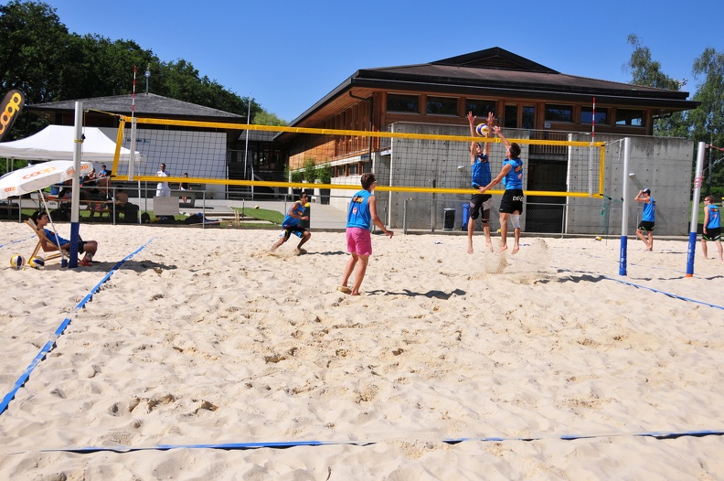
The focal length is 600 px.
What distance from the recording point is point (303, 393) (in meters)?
3.43

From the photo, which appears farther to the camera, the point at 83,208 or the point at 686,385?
the point at 83,208

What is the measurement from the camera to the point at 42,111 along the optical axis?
2688 centimetres

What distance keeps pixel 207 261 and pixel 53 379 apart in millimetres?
4899

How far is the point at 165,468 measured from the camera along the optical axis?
246 centimetres

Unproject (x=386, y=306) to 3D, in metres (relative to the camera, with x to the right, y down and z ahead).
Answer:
(0.23, 0.64, 5.76)

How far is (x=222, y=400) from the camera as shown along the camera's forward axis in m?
3.25

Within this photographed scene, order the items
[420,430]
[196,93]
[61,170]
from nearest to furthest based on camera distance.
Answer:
1. [420,430]
2. [61,170]
3. [196,93]

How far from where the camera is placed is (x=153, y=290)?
19.9ft

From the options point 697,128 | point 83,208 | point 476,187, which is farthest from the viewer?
point 697,128

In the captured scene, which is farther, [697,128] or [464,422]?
[697,128]

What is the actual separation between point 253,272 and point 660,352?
15.1 ft

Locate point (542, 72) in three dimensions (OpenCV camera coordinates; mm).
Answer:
(8447, -7848, 28062)

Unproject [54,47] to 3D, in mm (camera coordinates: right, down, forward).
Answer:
(-20786, -13065, 40531)

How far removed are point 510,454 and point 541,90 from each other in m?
22.2

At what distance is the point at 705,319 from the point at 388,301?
117 inches

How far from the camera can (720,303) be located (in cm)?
643

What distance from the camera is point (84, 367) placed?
144 inches

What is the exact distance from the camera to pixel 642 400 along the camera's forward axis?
11.4 ft

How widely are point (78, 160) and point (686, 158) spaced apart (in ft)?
62.5

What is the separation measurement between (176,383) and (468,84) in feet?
66.6

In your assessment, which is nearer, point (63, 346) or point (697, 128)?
point (63, 346)

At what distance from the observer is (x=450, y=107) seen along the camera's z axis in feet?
75.6
